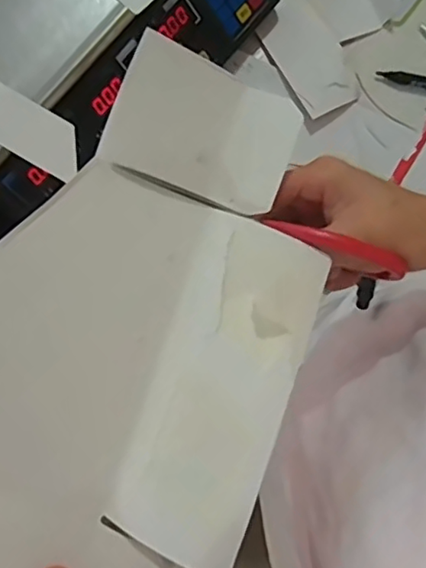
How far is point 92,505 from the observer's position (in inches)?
11.51

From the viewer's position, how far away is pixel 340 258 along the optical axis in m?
0.299

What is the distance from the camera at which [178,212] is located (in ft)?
0.958

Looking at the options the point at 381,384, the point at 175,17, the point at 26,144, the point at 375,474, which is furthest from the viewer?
the point at 175,17

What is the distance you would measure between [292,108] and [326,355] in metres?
0.188

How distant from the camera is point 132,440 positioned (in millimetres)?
293

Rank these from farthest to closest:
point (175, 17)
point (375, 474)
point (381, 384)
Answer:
point (175, 17), point (381, 384), point (375, 474)

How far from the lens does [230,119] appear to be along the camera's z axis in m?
0.306

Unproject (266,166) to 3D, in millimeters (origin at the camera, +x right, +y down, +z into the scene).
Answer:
(28, -63, 308)

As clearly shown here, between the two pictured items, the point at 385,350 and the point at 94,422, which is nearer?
the point at 94,422

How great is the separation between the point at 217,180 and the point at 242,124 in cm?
3.3

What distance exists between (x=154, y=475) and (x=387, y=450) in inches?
4.33

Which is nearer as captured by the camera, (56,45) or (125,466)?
(125,466)

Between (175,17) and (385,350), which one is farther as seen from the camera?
(175,17)

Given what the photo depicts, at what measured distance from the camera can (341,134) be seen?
604mm

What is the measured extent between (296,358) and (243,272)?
4.8cm

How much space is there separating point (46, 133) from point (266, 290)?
289 millimetres

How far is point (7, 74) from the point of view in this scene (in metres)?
0.488

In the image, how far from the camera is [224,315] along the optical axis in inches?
11.18

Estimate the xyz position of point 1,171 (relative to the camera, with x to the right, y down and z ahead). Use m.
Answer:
(-0.185, -0.099, 0.500)

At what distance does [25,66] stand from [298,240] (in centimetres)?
32.8

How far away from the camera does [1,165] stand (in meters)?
0.493

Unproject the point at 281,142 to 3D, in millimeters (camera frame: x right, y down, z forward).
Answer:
(36, -75, 306)
